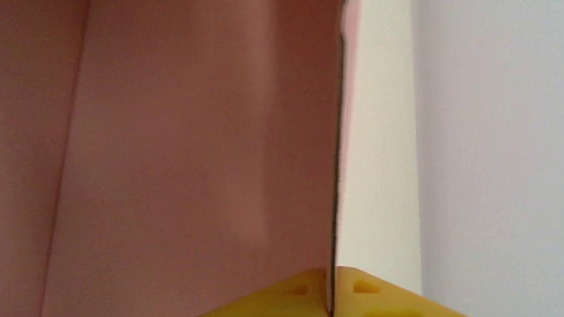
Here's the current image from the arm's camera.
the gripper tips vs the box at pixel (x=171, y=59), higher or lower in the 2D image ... lower
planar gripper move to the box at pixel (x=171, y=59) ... 2 inches left / 1 inch up
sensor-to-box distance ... 5 inches
